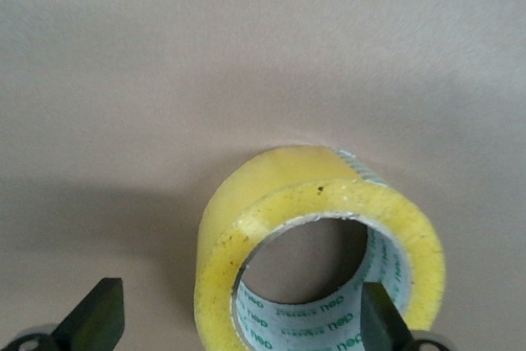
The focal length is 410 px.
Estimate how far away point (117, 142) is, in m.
0.184
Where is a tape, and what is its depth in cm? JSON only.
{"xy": [278, 349], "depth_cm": 17.9}
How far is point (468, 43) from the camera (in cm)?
19.4
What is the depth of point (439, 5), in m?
0.188
